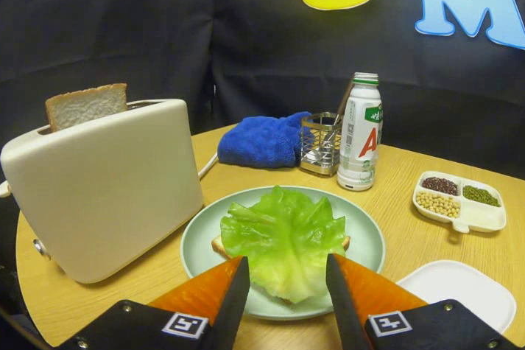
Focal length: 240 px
If the white drink bottle at (361, 138) is nudged a bit to the right in the camera view, does the horizontal gap between it and the cream toaster shrink?

No

If the white drink bottle at (361, 138) and the cream toaster were packed into a tray keeping their left-to-right order from the photo, which end would the white drink bottle at (361, 138) go in, right or left?

Right

In a depth visualization where nearer surfaces are drawn brighter, which would appear brighter, the cream toaster or the white drink bottle at (361, 138)?

The cream toaster

